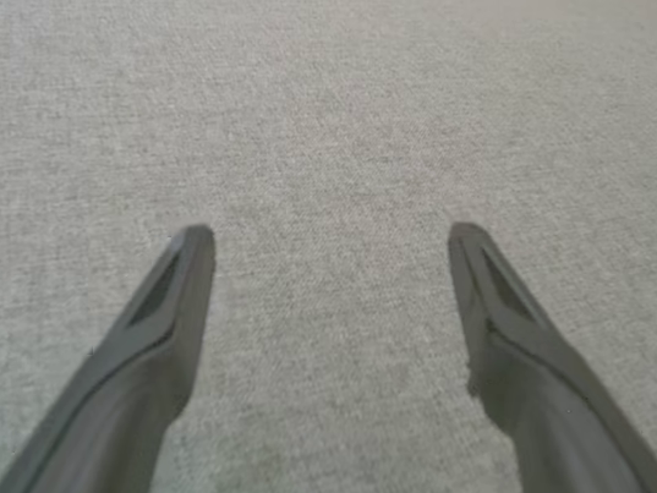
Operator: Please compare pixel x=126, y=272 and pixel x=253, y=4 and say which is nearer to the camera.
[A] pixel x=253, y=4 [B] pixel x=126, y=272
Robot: B
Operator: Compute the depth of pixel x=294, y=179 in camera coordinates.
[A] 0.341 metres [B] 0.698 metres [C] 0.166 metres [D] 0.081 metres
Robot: C
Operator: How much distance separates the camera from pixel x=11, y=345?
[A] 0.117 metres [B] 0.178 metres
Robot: A
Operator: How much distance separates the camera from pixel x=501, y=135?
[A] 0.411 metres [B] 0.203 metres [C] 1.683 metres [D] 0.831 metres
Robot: B
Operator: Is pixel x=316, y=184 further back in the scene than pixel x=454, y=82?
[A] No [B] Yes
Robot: A
